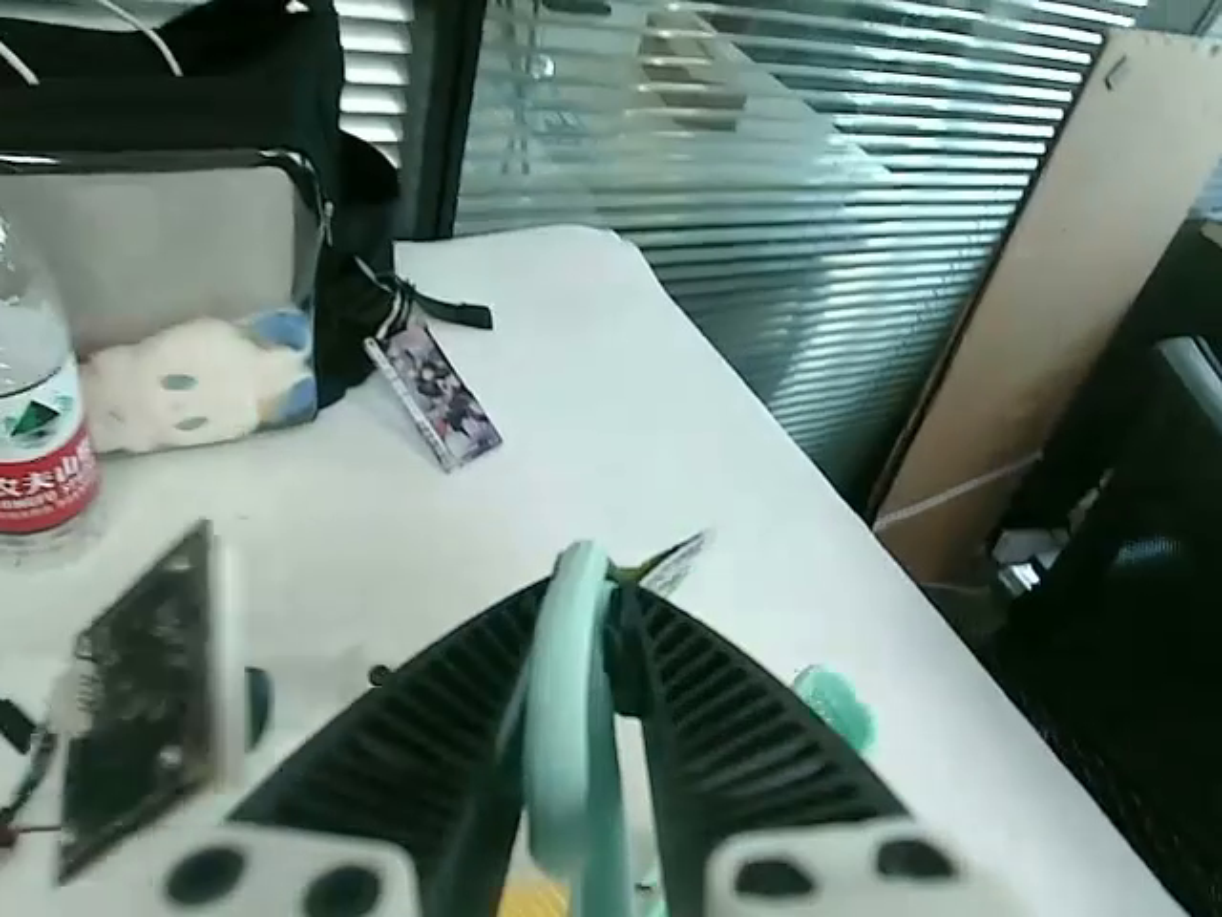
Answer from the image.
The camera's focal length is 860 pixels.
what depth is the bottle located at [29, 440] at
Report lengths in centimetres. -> Approximately 37.8 cm.
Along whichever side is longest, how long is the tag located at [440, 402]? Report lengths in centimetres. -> Probably 9.9 cm.
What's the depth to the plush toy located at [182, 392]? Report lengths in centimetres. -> I'd say 47.4 cm.
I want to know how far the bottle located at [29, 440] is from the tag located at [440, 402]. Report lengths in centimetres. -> Roughly 23.1 cm.
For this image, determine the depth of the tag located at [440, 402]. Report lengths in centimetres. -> The camera is 55.9 cm from the tag located at [440, 402].
